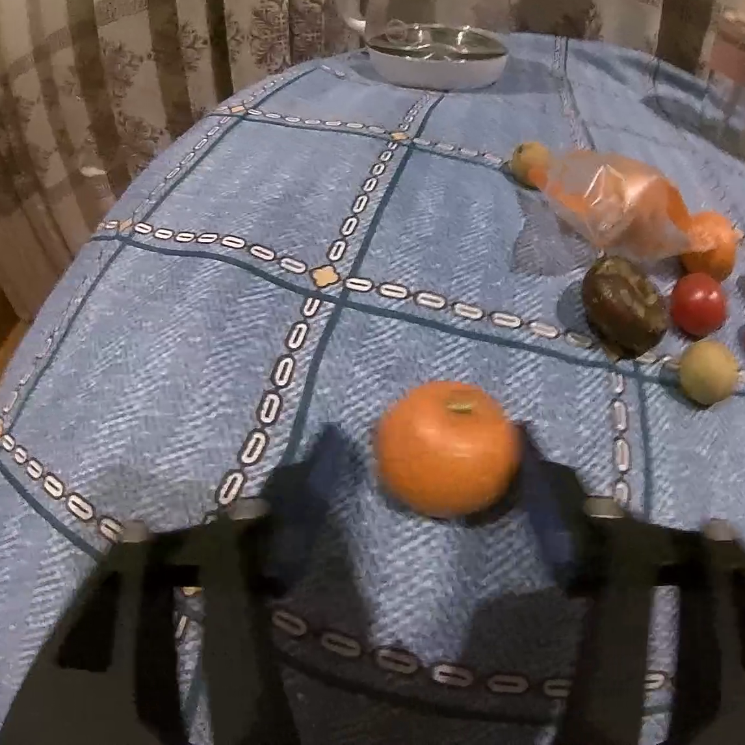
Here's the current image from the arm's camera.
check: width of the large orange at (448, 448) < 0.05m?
yes
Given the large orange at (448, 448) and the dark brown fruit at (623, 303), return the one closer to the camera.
large orange
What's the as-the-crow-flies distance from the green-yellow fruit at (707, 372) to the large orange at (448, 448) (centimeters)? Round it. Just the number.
11
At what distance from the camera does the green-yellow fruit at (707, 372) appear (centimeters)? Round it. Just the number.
13
